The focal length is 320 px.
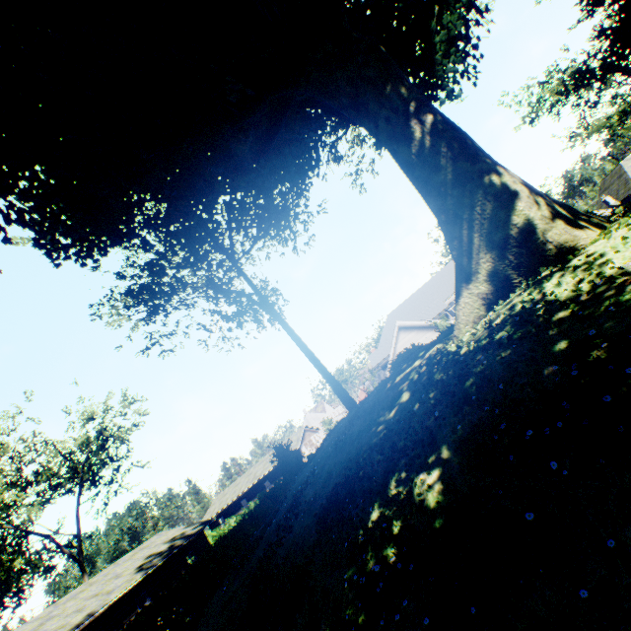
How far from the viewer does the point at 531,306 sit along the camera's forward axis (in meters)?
6.02

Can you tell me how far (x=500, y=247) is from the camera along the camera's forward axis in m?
7.64

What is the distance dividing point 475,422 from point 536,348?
160 centimetres

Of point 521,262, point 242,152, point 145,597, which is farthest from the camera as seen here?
point 145,597

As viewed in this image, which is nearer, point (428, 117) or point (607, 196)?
point (428, 117)

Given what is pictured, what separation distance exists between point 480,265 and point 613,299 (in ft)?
11.2

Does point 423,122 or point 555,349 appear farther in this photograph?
point 423,122

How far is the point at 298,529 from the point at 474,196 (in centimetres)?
997

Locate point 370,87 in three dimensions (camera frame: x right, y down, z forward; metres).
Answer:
(1.57, -6.53, 9.02)

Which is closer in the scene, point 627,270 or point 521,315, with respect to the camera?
point 627,270

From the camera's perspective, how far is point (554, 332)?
204 inches

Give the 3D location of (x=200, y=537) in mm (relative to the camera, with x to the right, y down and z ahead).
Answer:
(-10433, 20194, 28656)

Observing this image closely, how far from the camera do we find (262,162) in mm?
22266

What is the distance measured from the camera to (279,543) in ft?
30.3

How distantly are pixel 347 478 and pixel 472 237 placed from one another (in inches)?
273

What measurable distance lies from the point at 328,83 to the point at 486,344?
9.04m

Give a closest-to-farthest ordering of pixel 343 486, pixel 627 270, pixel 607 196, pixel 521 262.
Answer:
pixel 627 270 → pixel 521 262 → pixel 343 486 → pixel 607 196

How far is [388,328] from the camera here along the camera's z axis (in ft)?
159

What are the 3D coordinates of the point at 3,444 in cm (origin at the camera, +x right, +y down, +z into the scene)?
(-2788, 1150, 2819)

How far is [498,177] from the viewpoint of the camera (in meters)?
7.61

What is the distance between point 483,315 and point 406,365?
342 centimetres

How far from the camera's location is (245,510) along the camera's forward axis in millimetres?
34812

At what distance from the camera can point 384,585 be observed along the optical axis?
4715 mm
